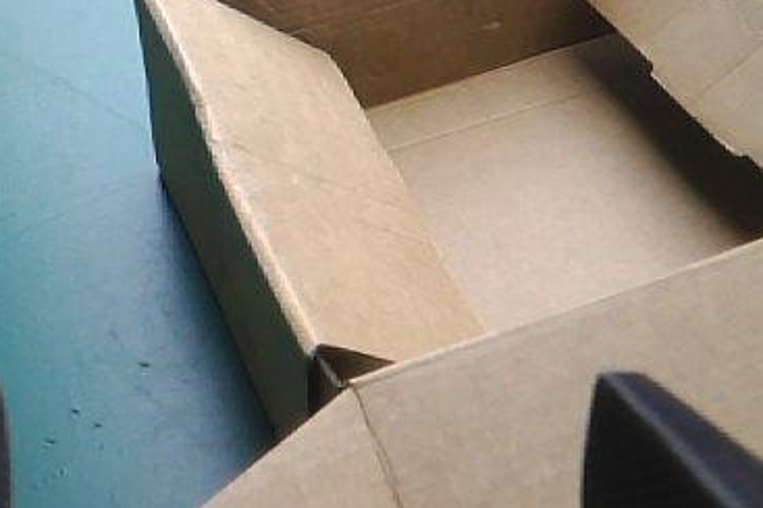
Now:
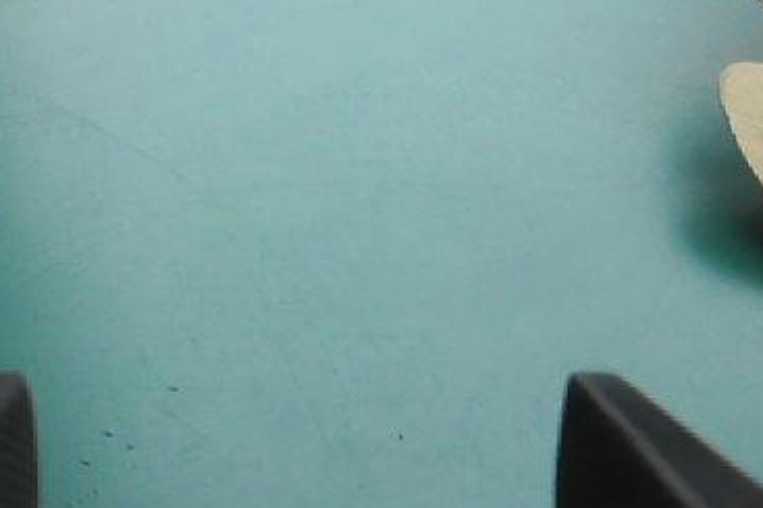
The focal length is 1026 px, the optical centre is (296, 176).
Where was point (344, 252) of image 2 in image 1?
hidden
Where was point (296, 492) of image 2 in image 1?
hidden
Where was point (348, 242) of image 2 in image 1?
hidden
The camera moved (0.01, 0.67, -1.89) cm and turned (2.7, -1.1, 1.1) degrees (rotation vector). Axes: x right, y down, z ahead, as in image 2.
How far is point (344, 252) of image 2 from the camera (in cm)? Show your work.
Same point in image 1: hidden, so can't triangulate
Depth by eye ≈ 44.7 cm
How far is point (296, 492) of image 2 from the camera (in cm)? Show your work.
Same point in image 1: hidden, so can't triangulate
Depth by eye ≈ 36.6 cm
